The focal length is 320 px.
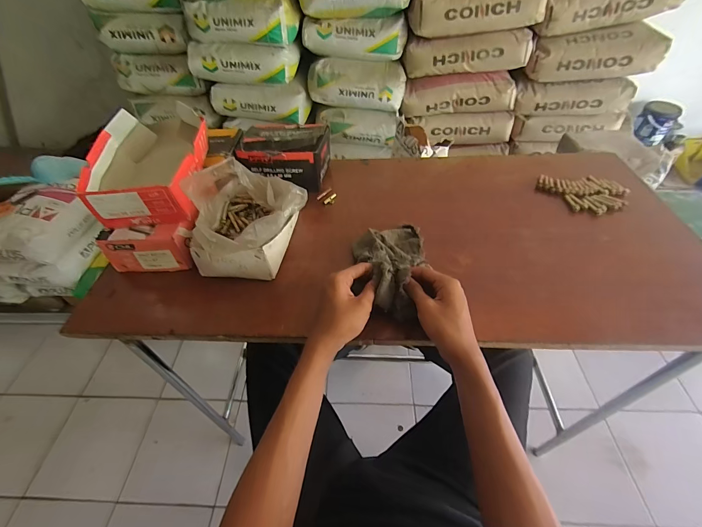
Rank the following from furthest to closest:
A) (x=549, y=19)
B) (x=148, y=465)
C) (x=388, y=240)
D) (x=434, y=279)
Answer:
(x=549, y=19) > (x=148, y=465) > (x=388, y=240) > (x=434, y=279)

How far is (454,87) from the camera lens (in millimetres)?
1163

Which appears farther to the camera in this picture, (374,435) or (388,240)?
(374,435)

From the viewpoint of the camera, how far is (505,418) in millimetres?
361

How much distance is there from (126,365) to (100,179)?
3.218ft

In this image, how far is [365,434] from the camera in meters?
0.743

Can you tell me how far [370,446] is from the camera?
2.165ft

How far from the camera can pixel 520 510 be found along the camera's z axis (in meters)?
0.317

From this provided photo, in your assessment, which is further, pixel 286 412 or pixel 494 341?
pixel 494 341

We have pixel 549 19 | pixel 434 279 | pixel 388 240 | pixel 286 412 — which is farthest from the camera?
pixel 549 19

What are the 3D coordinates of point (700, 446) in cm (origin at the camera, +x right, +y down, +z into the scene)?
(112.0, 59.1, 106.2)

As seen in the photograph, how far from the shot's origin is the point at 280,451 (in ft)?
1.145

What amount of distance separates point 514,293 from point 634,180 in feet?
1.342

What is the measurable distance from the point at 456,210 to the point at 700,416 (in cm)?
117.5

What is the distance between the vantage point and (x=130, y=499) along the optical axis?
0.893 m

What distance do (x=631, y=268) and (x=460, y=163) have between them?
0.388 meters

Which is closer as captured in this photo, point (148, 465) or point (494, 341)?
point (494, 341)

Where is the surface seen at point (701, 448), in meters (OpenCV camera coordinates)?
(1.121, 0.593, 1.059)

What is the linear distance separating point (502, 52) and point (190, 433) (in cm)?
160.5

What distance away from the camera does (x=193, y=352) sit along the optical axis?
1.242 meters

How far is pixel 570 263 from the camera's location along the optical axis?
546mm

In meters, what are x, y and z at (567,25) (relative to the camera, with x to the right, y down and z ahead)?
(0.692, -0.764, 1.073)

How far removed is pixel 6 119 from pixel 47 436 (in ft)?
6.475
